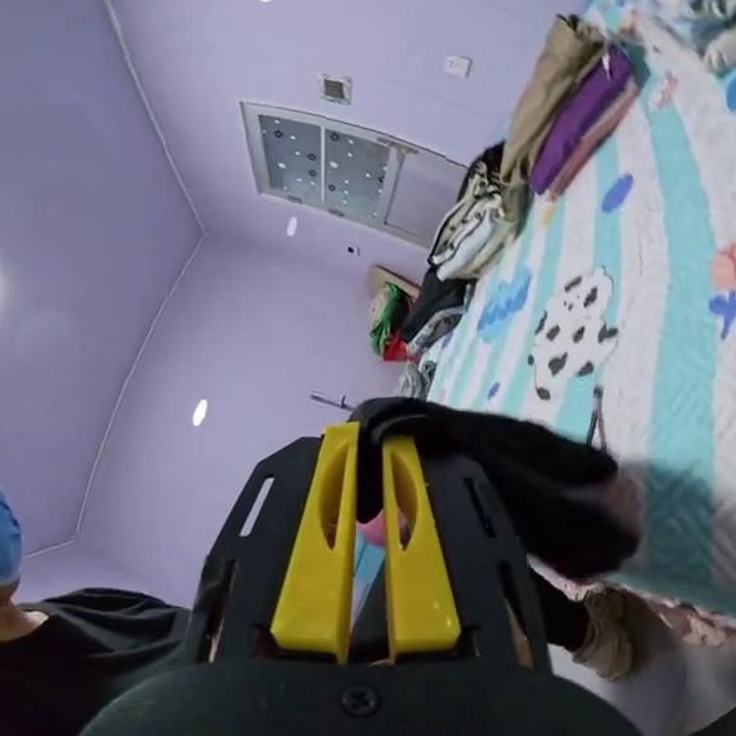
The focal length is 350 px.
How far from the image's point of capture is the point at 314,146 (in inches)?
83.99

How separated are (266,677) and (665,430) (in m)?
0.319

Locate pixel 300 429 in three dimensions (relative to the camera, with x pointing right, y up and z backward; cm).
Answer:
(-62.1, -54.8, -316.5)

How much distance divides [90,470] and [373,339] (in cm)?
320.6

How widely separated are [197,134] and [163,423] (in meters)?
2.559

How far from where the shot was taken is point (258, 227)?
3.278 m

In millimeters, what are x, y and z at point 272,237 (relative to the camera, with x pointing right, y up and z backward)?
(-931, 1309, -3376)

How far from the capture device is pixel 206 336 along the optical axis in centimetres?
338.1

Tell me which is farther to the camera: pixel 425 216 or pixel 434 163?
pixel 425 216

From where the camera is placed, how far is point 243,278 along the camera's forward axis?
3574mm

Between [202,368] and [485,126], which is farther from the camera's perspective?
[202,368]

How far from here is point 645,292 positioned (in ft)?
1.048

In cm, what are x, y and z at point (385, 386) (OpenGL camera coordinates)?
(16.5, -17.2, -334.4)

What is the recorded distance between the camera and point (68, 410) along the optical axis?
250.8cm

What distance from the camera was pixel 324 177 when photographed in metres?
2.403

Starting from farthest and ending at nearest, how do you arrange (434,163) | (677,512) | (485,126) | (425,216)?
(425,216), (434,163), (485,126), (677,512)

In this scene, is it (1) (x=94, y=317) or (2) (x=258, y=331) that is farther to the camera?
(2) (x=258, y=331)

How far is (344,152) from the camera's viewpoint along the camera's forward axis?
2119 millimetres

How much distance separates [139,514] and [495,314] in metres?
3.588

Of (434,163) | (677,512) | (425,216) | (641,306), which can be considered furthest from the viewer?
(425,216)

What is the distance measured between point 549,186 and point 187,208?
359.4 cm

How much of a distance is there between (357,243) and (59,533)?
160.68 inches

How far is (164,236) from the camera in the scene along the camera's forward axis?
308.7cm
